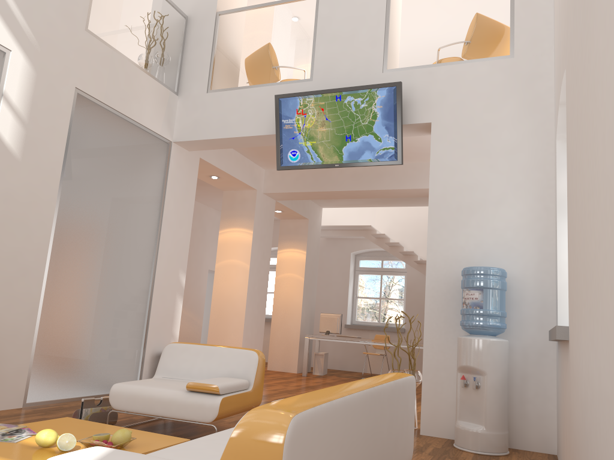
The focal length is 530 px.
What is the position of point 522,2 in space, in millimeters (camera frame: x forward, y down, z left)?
(5226, -2236, -2118)

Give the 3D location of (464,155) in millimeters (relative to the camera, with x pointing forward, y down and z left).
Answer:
(5145, -722, -1523)

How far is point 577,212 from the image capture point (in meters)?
2.53

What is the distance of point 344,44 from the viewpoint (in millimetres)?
5899

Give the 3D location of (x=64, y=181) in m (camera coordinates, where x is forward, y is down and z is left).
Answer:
(5.05, -0.46, 2.31)

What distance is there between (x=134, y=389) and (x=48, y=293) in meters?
1.57

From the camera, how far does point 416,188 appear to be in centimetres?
780

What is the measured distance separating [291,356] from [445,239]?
586cm

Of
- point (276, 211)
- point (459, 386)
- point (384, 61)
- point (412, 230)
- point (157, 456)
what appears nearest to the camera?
point (157, 456)

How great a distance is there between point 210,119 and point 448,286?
342 centimetres

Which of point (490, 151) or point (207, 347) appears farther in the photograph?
point (490, 151)

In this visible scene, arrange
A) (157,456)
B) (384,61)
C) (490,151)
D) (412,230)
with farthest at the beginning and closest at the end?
(412,230)
(384,61)
(490,151)
(157,456)

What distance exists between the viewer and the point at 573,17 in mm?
2790

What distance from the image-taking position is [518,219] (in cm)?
485

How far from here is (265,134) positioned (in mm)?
6060

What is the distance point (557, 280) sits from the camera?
4360mm

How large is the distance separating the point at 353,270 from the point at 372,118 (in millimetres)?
7261

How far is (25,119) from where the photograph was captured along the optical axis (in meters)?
4.64

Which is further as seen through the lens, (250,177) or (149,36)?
(250,177)

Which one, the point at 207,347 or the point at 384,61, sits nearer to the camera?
the point at 207,347

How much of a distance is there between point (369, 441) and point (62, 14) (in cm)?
481

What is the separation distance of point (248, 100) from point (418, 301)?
6715 millimetres

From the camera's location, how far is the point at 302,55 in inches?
240
